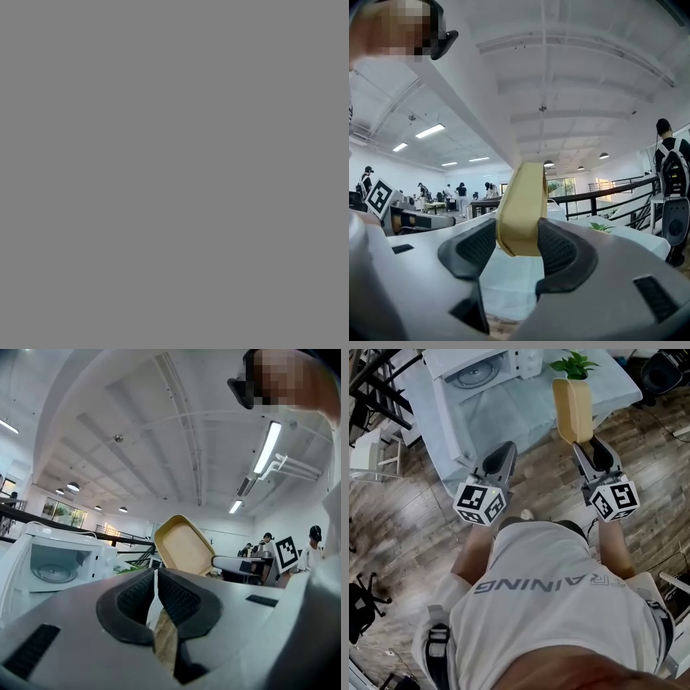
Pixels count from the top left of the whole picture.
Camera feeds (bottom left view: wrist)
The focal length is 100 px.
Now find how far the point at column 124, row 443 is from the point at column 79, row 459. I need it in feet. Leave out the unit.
6.9
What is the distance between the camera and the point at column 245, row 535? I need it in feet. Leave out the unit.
14.2
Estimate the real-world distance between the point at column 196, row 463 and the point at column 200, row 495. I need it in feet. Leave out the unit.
5.2
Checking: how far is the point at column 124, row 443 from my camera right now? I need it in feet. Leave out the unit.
7.2
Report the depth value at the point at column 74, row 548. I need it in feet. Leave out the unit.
1.0
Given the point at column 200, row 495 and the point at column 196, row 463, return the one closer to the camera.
point at column 196, row 463
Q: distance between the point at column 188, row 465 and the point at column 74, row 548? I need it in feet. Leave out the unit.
10.7
